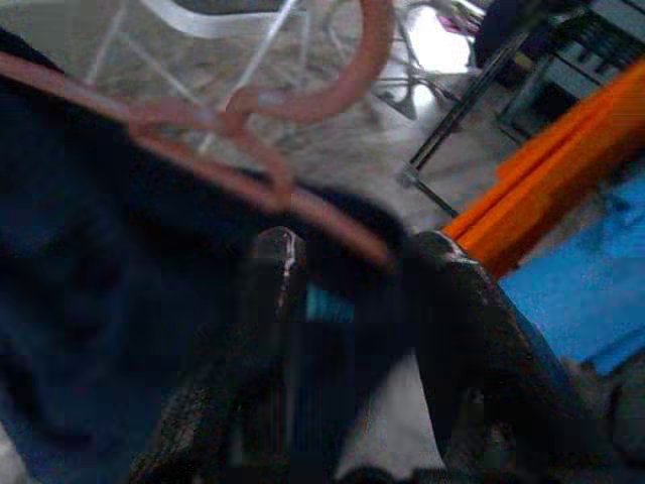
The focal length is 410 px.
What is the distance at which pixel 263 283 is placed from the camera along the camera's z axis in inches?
2.74

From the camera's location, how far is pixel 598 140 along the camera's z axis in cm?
57.5

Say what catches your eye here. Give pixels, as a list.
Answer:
- pink wire hanger (253, 110)

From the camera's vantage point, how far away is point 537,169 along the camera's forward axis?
1.978 feet

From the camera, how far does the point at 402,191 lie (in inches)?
44.80

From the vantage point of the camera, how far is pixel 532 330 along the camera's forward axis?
0.063 m

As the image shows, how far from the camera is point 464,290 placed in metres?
0.069

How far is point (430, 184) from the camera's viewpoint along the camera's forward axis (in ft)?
3.929
